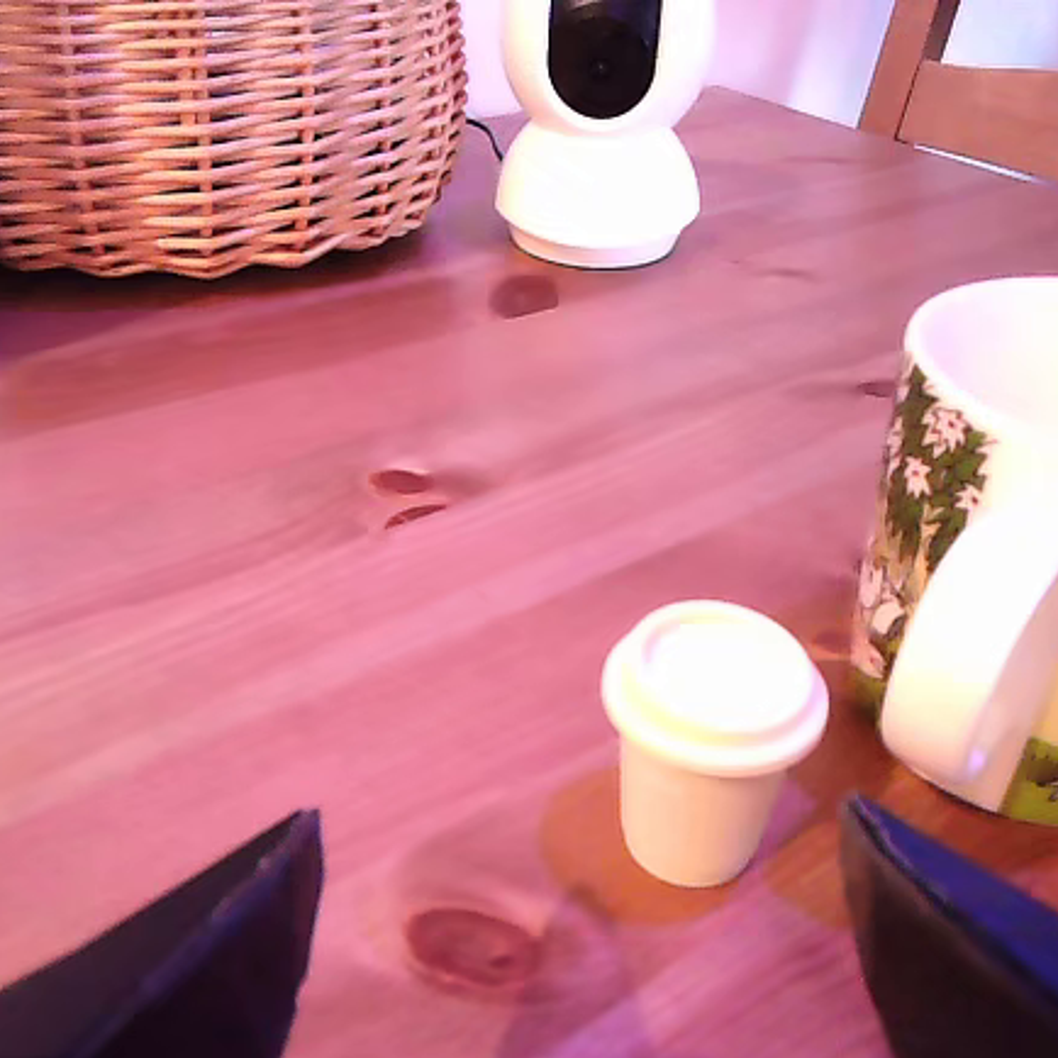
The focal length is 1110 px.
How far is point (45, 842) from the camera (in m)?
0.197
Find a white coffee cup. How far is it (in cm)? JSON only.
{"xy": [715, 695], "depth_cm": 17.6}
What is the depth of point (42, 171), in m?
0.343
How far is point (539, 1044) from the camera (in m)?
0.171
